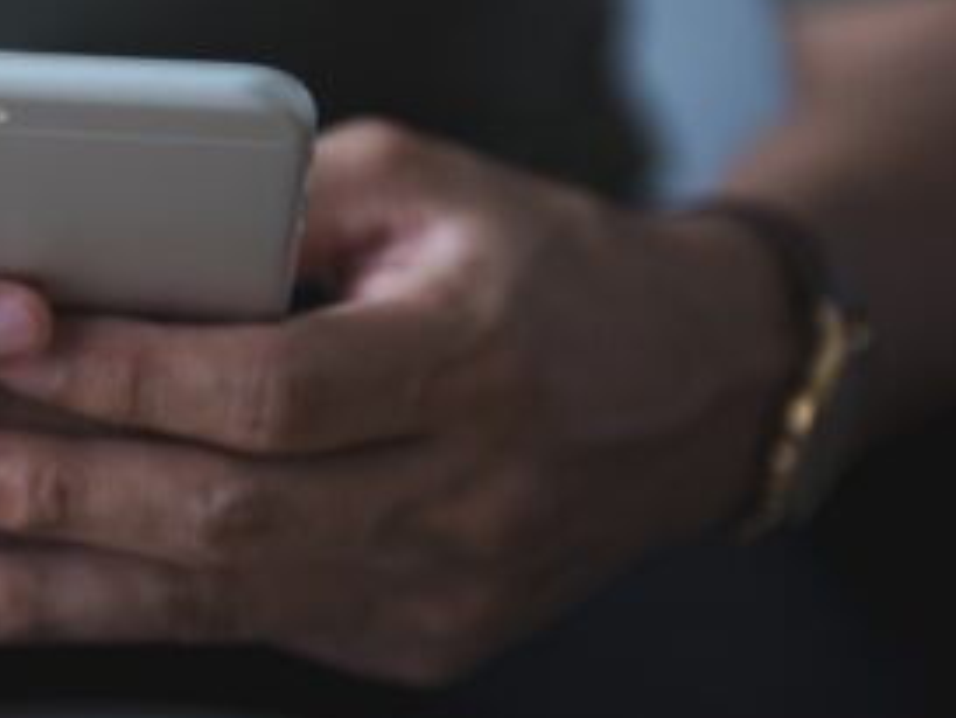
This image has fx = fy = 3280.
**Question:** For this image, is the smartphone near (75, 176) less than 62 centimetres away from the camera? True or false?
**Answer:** True

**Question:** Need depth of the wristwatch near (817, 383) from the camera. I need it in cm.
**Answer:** ~56.7 centimetres

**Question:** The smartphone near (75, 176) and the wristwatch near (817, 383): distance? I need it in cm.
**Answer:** ~17.5 centimetres

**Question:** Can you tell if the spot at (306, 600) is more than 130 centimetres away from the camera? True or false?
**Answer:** False

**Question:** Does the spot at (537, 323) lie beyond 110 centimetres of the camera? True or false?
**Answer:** False

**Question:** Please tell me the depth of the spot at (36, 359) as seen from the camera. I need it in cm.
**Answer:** ~48.9 centimetres

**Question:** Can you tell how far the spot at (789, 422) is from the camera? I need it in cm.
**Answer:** ~57.0 centimetres

